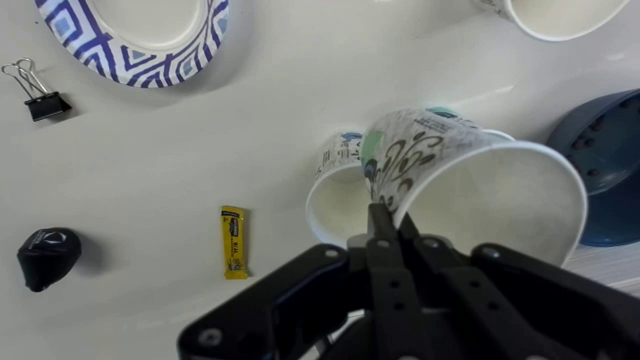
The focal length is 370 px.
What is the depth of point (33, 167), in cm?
39.7
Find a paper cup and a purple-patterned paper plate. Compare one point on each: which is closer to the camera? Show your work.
Paper cup: pixel (485, 188), depth ≈ 19.2 cm
Purple-patterned paper plate: pixel (150, 53), depth ≈ 33.5 cm
Depths: 19.2 < 33.5
Closer to the camera: paper cup
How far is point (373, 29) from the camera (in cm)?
34.1
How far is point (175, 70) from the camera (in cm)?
31.9
